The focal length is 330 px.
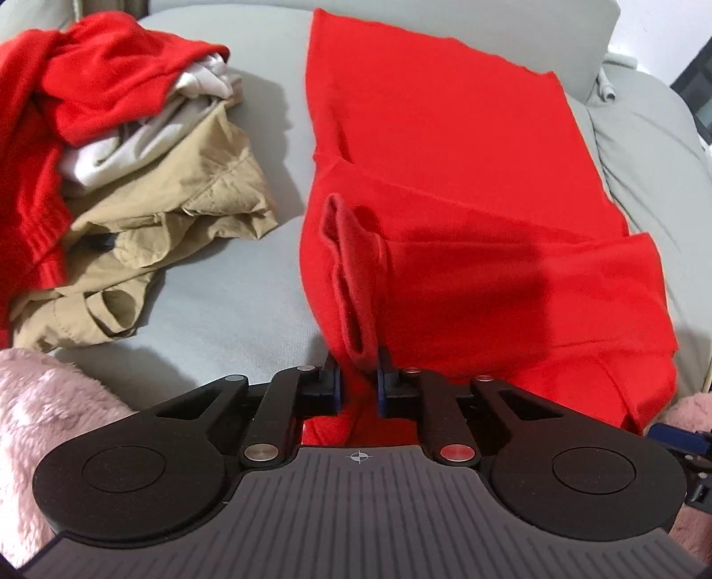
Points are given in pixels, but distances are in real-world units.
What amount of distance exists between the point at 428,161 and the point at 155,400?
0.263 m

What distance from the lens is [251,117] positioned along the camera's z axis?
0.259 m

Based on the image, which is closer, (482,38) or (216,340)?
(216,340)

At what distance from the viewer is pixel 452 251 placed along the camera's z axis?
7.88 inches

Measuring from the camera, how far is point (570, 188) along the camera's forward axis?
11.93 inches

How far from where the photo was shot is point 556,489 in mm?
44

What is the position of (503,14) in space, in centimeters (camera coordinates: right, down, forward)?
(23.1, -43.5, 37.6)

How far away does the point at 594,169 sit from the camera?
33.3 centimetres

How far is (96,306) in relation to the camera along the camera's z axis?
127 mm

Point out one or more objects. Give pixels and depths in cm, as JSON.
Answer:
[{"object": "red shirt", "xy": [467, 187], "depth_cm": 26.4}]

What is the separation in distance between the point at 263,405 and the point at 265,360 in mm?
86

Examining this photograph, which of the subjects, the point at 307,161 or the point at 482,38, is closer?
the point at 307,161

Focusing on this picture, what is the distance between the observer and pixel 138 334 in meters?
0.146

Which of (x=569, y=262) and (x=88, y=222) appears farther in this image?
(x=569, y=262)

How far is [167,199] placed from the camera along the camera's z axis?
137 mm

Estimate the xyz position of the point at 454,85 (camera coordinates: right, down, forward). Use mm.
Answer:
(108, -231, 336)

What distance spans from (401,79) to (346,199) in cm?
21.6

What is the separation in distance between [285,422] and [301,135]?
0.798 feet
